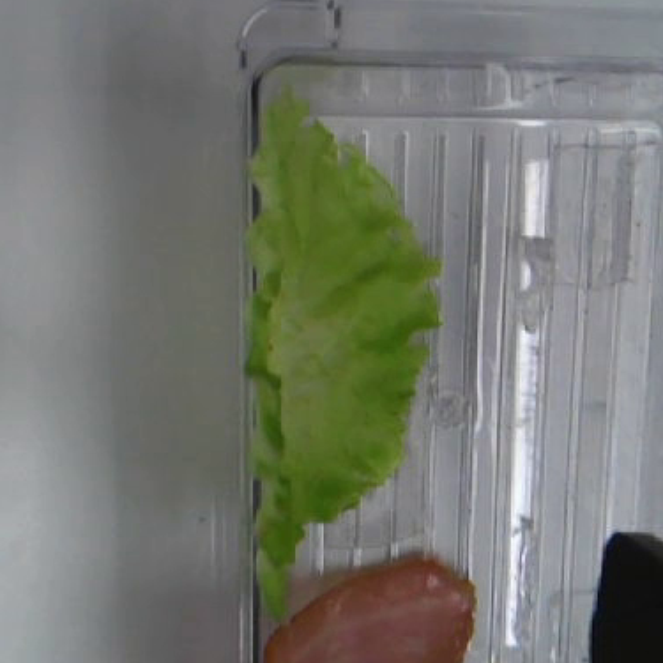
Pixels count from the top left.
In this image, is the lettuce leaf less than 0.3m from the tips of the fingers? yes
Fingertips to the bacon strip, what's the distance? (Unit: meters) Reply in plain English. Looks like 0.140m.
